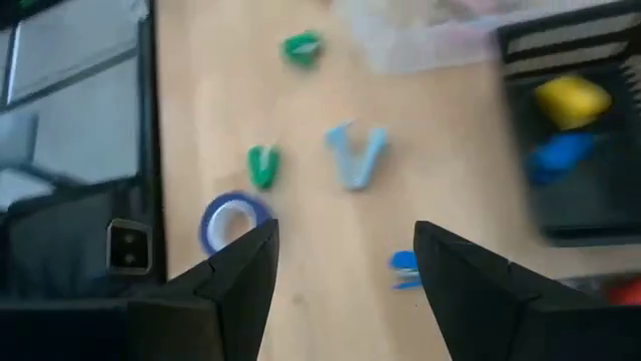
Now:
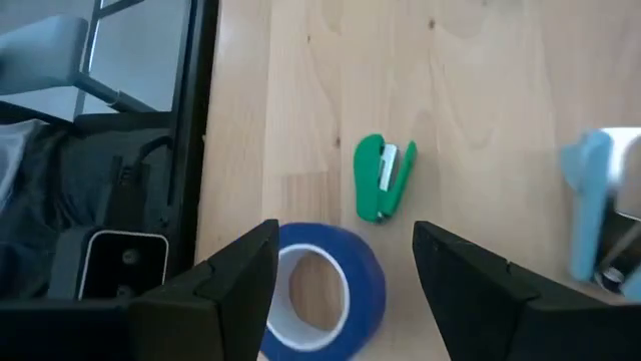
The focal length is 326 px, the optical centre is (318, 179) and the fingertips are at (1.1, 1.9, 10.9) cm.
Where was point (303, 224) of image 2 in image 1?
[226, 192]
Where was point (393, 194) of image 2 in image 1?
[268, 171]
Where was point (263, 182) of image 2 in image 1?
[202, 185]
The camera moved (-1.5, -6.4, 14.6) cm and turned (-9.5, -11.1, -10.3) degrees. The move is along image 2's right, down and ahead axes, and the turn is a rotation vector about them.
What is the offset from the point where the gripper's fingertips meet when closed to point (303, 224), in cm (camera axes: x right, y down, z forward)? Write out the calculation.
Match in image 1: (226, 192)
Lens distortion: small
Without the rotation = (226, 192) rotated by (9.5, 11.1, 10.3) degrees = (295, 128)
Shift in y = 128 - 224 = -96 px
Pixels from centre = 128 - 179 = -51 px
Depth = (focal length × move down - pixels from centre × move ahead) / shift = (326 × (-6.4) - (-51) × 14.6) / (-96) = (-2086.4 - (-744.6)) / (-96) = -1341.8 / (-96) = 14.0 cm
Right of the camera = (x - centre x) × depth / focal length = (303 - 318) × 14.0 / 326 = -0.6 cm
Down from the camera = (y - centre y) × depth / focal length = (224 - 179) × 14.0 / 326 = 1.9 cm
Offset = (right, down, depth) - fingertips = (-0.6, 1.9, 14.0) - (1.1, 1.9, 10.9) = (-1.7, 0.0, 3.1) cm
Would closing now pinch that exact spot? no
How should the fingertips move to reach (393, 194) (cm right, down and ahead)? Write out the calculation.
Match in image 1: (268, 171)
Lens distortion: small
Without the rotation = (268, 171) rotated by (9.5, 11.1, 10.3) degrees = (338, 113)
Shift in y = 113 - 194 = -81 px
Pixels from centre = 113 - 179 = -66 px
Depth = (focal length × move down - pixels from centre × move ahead) / shift = (326 × (-6.4) - (-66) × 14.6) / (-81) = (-2086.4 - (-963.6)) / (-81) = -1122.8 / (-81) = 13.9 cm
Right of the camera = (x - centre x) × depth / focal length = (393 - 318) × 13.9 / 326 = 3.2 cm
Down from the camera = (y - centre y) × depth / focal length = (194 - 179) × 13.9 / 326 = 0.6 cm
Offset = (right, down, depth) - fingertips = (3.2, 0.6, 13.9) - (1.1, 1.9, 10.9) = (2.1, -1.3, 3.0) cm
Would closing now pinch that exact spot? no
